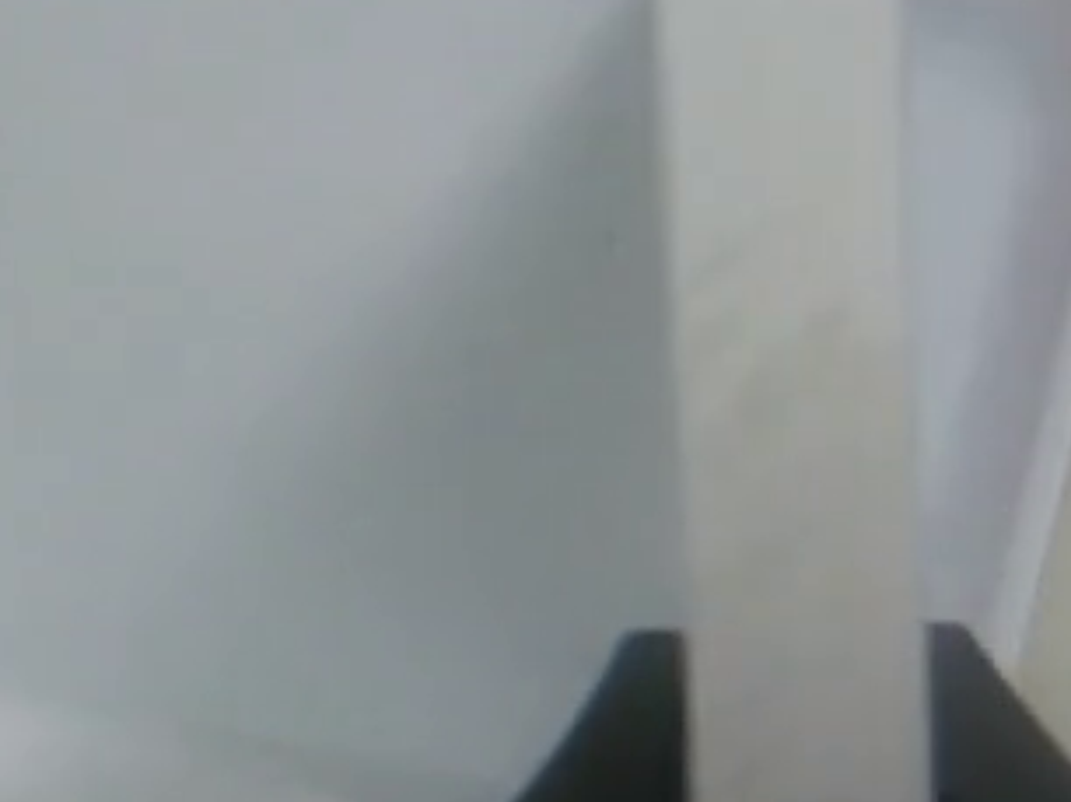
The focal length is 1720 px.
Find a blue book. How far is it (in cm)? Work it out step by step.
Position in the image: (782, 243)
Edges: (680, 457), (911, 453)
Size in the image = sqrt((911 - 680)^2 + (457 - 453)^2) = 231 px
Actual size ≈ 1.3 cm
Distance from the camera = focal length * actual size / size in the image = 1720 * 1.3 / 231 = 9.7 cm
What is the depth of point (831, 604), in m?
0.09
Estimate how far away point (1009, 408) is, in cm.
30.8
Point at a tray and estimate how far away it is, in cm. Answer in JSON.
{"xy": [99, 145], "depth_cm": 28.2}
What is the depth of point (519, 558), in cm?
29.4
